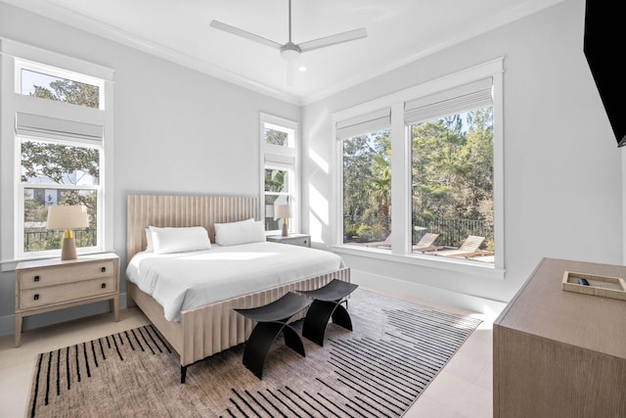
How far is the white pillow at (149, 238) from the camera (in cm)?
333.2
